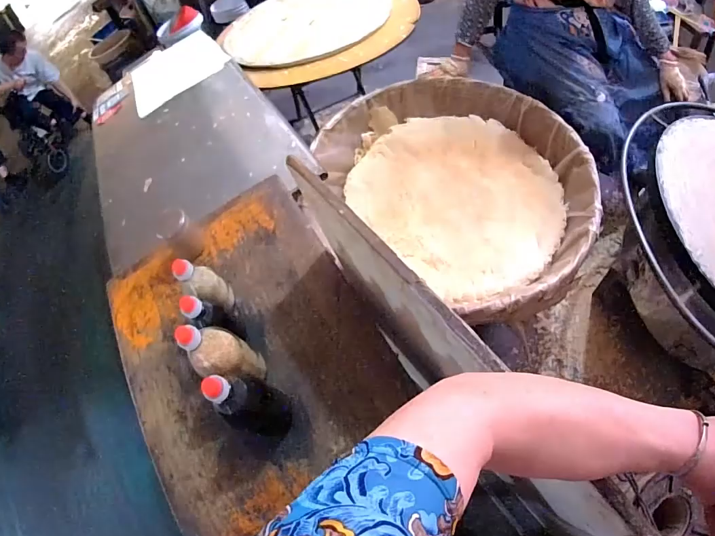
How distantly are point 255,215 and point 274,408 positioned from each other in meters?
0.37

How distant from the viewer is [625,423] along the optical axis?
253 millimetres

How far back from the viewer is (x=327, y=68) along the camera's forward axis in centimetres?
115.1

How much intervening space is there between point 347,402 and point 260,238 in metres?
0.35

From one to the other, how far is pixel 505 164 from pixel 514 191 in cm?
10.3

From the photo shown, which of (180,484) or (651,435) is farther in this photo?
(180,484)

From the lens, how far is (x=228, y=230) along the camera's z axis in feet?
2.55

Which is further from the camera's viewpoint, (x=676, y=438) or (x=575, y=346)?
(x=575, y=346)

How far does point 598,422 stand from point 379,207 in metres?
0.93

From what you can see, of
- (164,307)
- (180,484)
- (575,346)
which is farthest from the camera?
(575,346)

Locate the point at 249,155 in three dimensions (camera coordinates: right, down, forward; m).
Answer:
(-0.252, -0.267, 0.940)

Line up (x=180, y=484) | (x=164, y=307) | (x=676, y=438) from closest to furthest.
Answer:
1. (x=676, y=438)
2. (x=180, y=484)
3. (x=164, y=307)

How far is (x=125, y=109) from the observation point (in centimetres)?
120.9

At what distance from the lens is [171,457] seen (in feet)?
1.91

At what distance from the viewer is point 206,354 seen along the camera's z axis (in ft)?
1.68

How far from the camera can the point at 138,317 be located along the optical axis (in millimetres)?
721

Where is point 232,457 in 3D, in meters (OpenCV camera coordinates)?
(-0.192, 0.289, 0.573)

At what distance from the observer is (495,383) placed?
28.0 centimetres

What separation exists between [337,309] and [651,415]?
47.4 centimetres

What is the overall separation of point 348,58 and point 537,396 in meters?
1.14

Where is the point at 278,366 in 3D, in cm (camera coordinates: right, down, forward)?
(-12.2, 15.3, 62.6)

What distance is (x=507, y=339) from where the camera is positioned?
122.1 centimetres
